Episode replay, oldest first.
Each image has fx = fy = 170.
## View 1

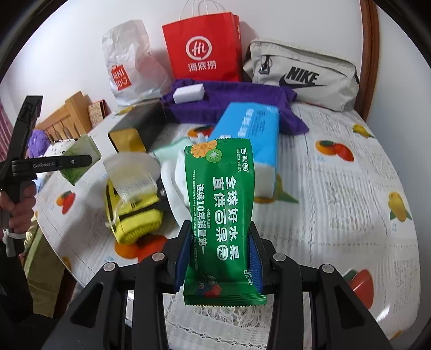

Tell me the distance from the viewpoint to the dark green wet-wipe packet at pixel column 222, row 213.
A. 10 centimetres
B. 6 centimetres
A.
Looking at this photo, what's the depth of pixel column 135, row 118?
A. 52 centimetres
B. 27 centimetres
B.
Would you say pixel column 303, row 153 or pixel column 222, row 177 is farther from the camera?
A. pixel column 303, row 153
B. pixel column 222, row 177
A.
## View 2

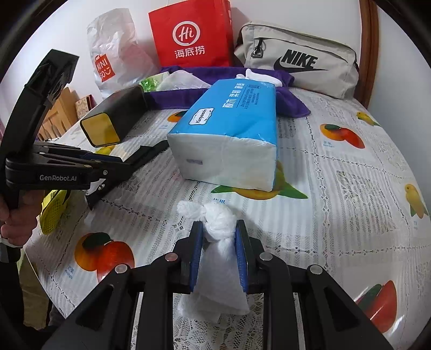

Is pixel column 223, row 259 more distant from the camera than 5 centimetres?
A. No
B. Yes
B.
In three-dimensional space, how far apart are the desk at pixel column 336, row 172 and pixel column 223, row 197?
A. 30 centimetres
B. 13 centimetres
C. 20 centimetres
B.
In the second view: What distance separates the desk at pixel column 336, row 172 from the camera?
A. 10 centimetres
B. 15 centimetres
B.
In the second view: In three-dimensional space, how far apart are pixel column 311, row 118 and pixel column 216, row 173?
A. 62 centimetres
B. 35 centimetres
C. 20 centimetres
C.
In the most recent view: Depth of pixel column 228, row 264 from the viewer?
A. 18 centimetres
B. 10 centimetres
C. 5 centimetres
B.
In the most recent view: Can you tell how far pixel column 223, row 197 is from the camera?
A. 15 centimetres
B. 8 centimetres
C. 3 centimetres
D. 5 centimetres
A.
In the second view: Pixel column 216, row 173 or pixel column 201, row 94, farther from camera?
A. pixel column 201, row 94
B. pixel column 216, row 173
A.
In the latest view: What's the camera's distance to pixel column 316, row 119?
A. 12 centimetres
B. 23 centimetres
B.
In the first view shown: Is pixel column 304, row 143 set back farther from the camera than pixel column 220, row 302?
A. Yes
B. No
A.
